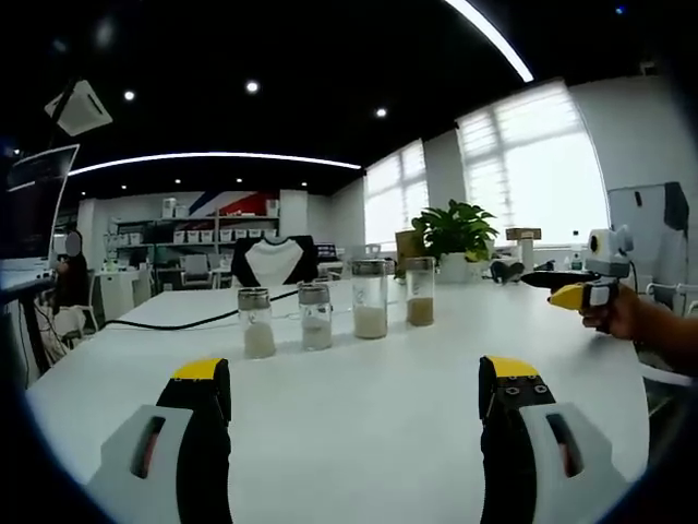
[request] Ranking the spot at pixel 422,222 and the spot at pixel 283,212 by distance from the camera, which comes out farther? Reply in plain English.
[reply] The spot at pixel 283,212 is deeper.
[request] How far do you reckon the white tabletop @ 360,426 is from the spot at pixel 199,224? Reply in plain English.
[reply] roughly 534.3 centimetres
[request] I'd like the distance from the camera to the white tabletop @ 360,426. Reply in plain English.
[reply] The camera is 14.3 centimetres from the white tabletop @ 360,426.
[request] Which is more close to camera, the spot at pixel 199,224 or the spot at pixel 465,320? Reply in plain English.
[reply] The spot at pixel 465,320 is closer.
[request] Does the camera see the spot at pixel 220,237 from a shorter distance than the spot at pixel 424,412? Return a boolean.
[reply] False
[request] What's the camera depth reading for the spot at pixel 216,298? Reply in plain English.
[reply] It's about 68.2 centimetres away.
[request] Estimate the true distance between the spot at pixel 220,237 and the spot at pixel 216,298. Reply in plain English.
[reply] ~425.6 centimetres
